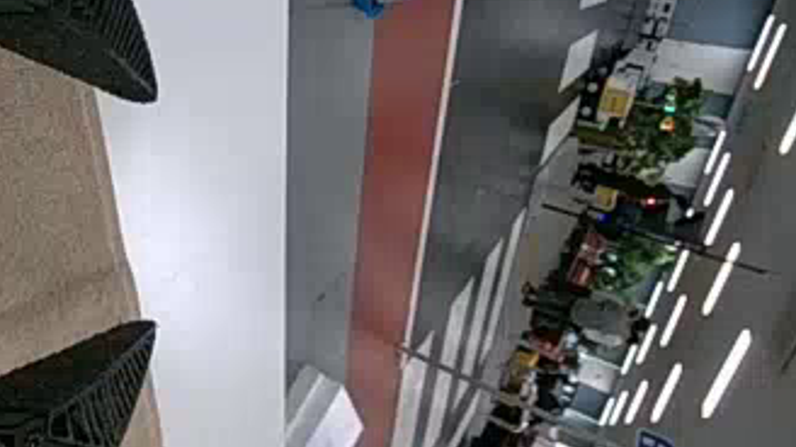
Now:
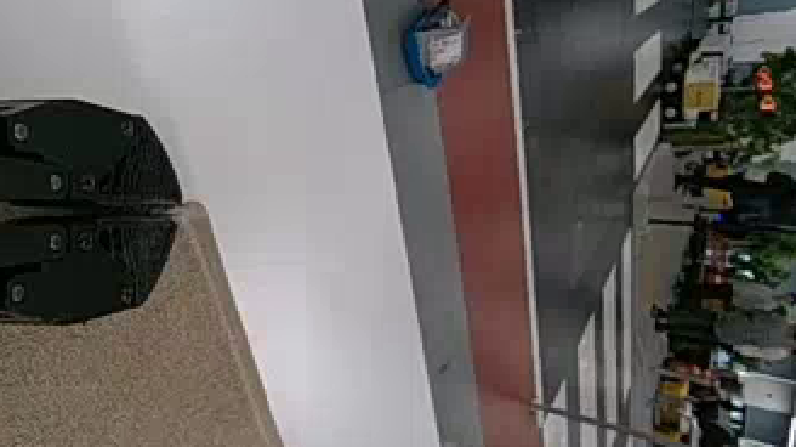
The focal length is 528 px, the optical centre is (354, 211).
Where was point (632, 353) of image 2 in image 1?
[498, 320]
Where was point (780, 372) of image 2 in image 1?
[611, 358]
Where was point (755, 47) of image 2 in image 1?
[672, 71]
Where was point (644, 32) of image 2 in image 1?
[583, 28]
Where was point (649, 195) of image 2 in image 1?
[548, 182]
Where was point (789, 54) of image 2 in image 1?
[696, 84]
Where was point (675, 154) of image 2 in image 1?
[580, 150]
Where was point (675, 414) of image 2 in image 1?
[521, 379]
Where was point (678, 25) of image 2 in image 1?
[613, 31]
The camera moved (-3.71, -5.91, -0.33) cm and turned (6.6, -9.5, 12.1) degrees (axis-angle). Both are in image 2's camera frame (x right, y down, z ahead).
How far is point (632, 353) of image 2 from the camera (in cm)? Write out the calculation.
Match in image 1: (498, 320)
Lens distortion: small
With the camera's turn undone = (498, 320) rotated by (-6.6, 9.5, -12.1) degrees = (632, 348)
Shift in y = 348 - 353 = -5 px, too small to triangulate
Estimated depth ≈ 620.4 cm
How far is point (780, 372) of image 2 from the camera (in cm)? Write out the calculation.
Match in image 1: (611, 358)
Lens distortion: small
With the camera's turn undone = (611, 358) rotated by (-6.6, 9.5, -12.1) degrees = (779, 369)
Shift in y = 369 - 372 = -3 px, too small to triangulate
Estimated depth ≈ 854.0 cm
